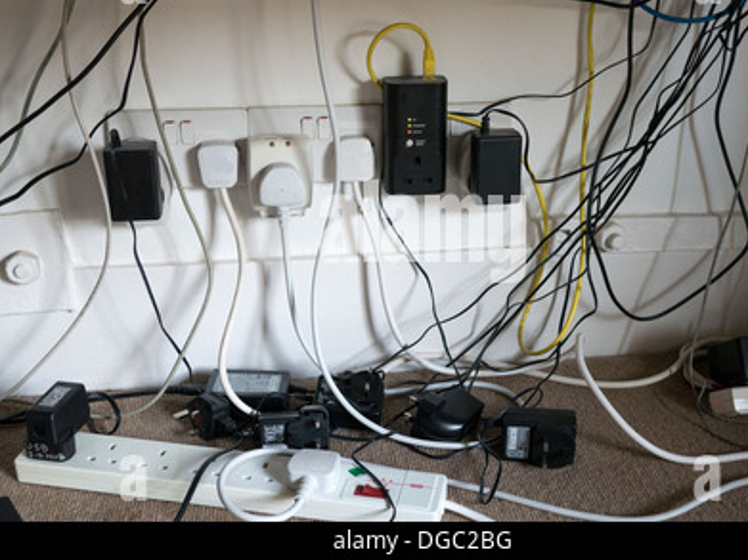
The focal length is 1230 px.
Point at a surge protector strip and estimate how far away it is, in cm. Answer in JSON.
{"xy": [242, 482], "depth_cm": 123.1}
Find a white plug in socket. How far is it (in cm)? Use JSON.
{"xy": [280, 174], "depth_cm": 129.6}
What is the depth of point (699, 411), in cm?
138.4
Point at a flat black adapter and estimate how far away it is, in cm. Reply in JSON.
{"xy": [414, 134], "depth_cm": 131.1}
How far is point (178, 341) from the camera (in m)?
1.411
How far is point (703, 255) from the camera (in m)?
1.452
